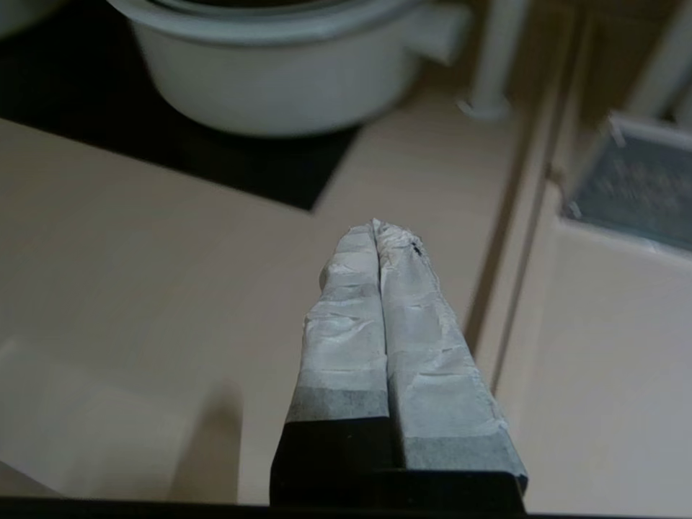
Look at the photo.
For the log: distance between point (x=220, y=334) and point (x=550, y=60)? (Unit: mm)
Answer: 441 mm
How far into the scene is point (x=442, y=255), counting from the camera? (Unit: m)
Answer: 0.346 m
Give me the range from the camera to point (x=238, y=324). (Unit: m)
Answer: 0.323 m
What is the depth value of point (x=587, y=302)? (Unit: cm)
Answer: 32.6 cm
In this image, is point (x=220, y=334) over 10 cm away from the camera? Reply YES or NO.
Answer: YES
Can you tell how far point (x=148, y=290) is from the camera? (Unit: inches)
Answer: 13.1 in
